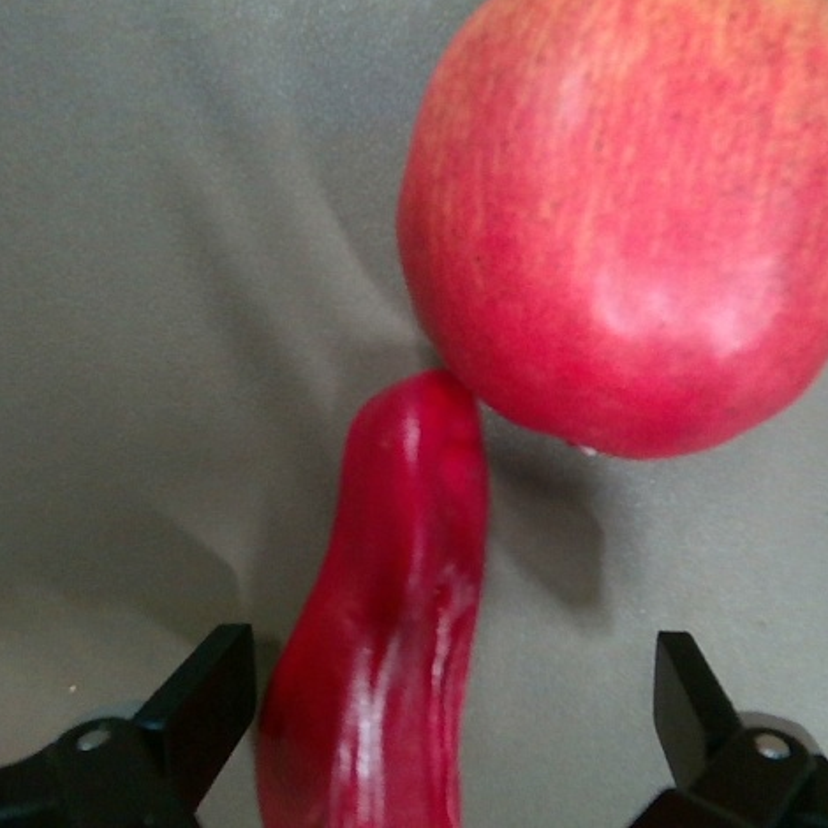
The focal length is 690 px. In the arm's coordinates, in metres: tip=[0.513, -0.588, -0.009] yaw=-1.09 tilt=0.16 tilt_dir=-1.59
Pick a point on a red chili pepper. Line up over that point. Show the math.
Red chili pepper: at (379, 652)
Where the gripper would land: (455, 670)
Offset right in the picture ≈ -0.016 m
Offset up in the picture ≈ 0.023 m
Picture right, in the arm's axes = (cos(yaw), sin(yaw)) = (cos(-1.09), sin(-1.09)) = (0.462, -0.887)
Picture up, in the arm's axes = (-sin(yaw), cos(yaw)) = (0.887, 0.462)
Move = offset right × picture right + offset up × picture up = -0.016 × (0.462, -0.887) + 0.023 × (0.887, 0.462) = (0.013, 0.025) m
Goal = tip + move = (0.513, -0.588) + (0.013, 0.025) = (0.526, -0.563) m
Distance to move = √(0.013² + 0.025²) = 0.028 m
Lined up before moving (within 0.02 m)? 0.028 ≥ 0.02, so no
